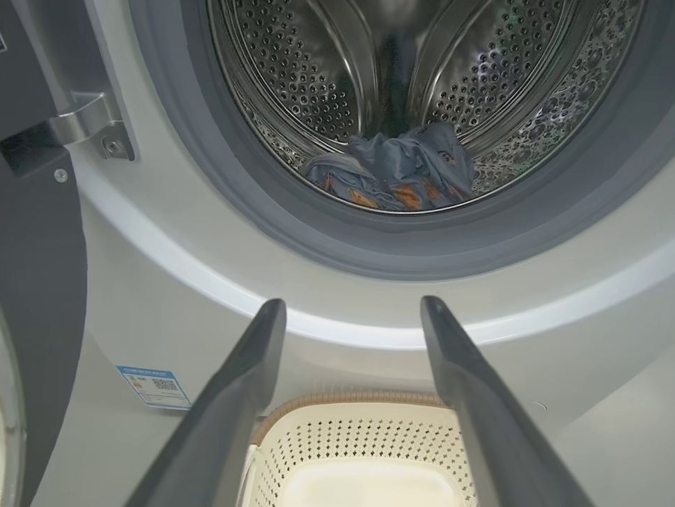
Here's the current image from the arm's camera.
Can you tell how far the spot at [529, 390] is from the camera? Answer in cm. around 35.7 cm
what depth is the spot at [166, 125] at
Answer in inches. around 7.6 in
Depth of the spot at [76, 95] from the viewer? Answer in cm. around 17.6 cm
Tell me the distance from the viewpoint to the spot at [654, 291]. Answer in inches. around 9.7 in
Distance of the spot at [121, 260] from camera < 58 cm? yes
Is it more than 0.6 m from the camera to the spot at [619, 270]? no
